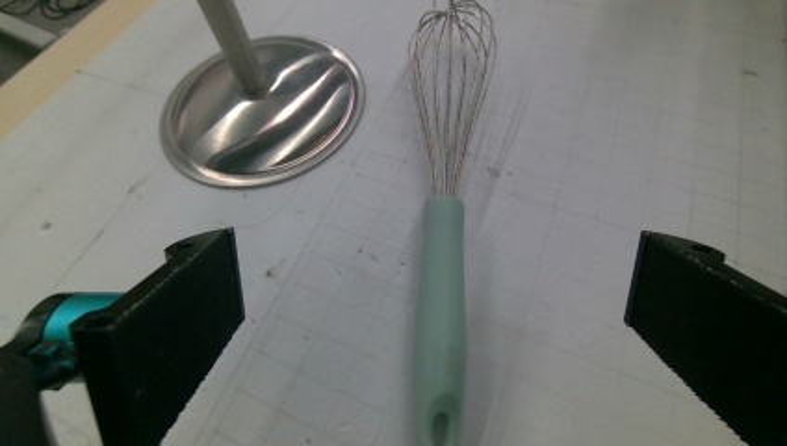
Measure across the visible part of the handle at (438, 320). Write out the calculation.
True size ≈ 2.4 cm
Endpoints: (414, 320), (464, 320)
Size in pixels = 464 − 414 = 50 px
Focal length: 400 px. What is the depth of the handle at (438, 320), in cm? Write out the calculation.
Distance = focal length × true size / size in pixels = 400 × 2.4 / 50 = 19.2 cm
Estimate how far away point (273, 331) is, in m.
0.213
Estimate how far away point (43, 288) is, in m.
0.234
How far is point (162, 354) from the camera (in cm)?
6.4
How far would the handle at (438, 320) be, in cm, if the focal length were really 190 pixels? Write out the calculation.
Distance = focal length × true size / size in pixels = 190 × 2.4 / 50 = 9.1 cm
